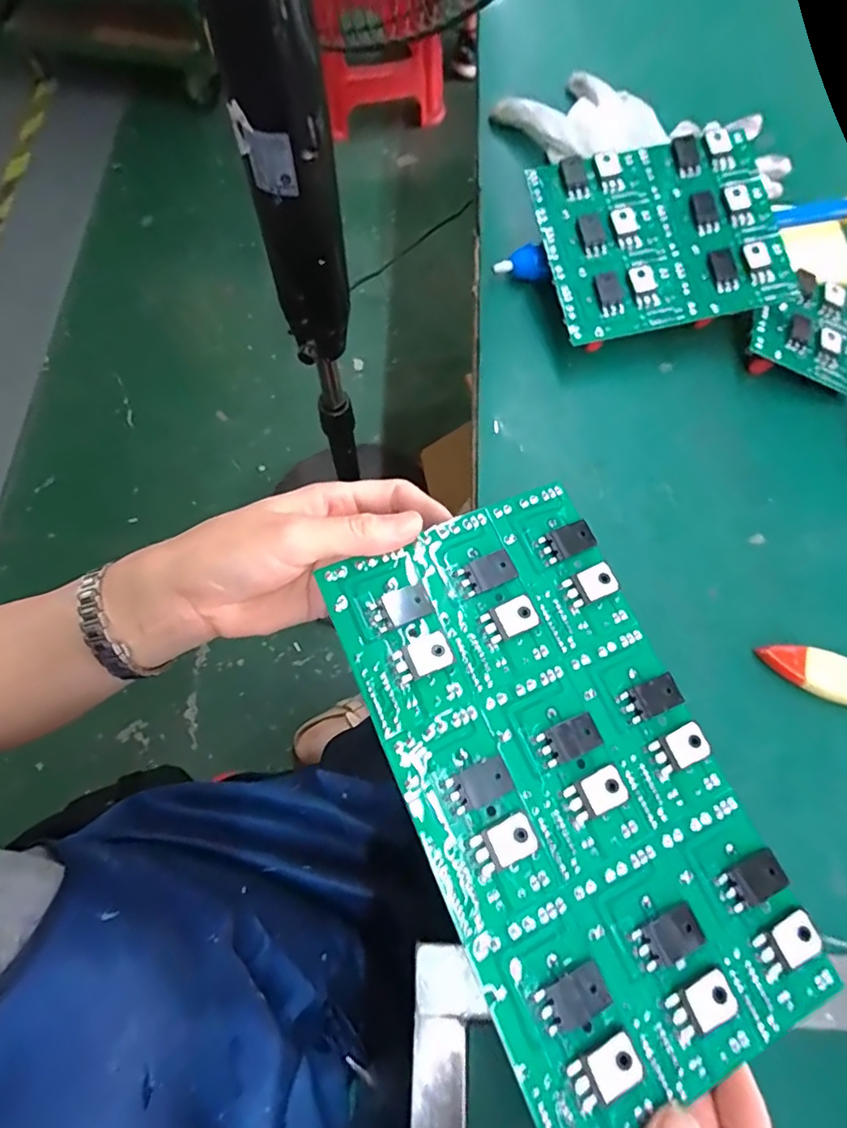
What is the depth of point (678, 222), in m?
0.369
